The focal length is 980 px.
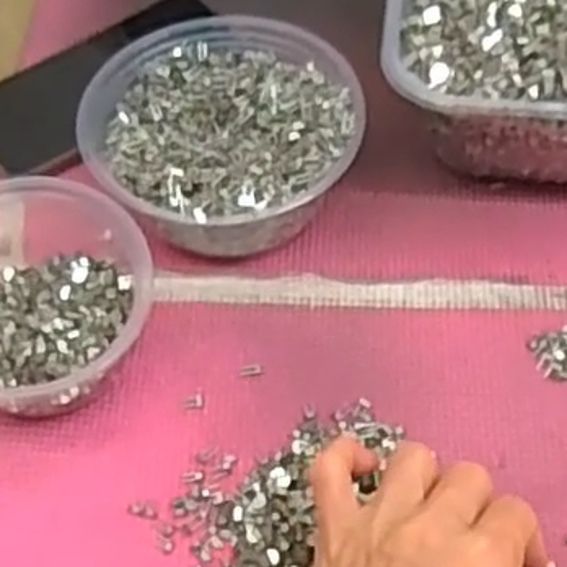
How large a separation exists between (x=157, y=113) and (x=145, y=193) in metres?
0.058

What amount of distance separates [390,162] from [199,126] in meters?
0.108

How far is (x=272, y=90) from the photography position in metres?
0.510

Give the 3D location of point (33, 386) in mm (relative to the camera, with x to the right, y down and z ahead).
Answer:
(-111, 46, 431)

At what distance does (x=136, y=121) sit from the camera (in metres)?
0.503

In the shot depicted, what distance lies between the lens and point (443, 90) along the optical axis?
1.545 ft

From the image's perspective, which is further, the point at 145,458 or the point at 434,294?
the point at 434,294

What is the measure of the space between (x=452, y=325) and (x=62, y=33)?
315 mm

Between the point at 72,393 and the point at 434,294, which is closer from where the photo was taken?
the point at 72,393

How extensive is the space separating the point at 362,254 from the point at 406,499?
173 millimetres

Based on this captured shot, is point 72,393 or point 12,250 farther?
point 12,250

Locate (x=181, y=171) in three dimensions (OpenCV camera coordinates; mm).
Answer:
(-49, -52, 474)

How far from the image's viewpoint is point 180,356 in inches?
18.53

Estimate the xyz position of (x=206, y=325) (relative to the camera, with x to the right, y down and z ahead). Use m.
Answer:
(-0.038, 0.021, 0.480)

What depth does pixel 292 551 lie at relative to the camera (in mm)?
399

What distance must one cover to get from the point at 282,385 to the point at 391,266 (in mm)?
87

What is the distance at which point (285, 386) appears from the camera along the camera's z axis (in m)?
0.459

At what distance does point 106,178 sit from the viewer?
470 millimetres

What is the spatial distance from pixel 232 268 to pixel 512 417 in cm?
15.8

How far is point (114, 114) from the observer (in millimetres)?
503

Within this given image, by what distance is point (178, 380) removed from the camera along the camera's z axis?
46.2 cm
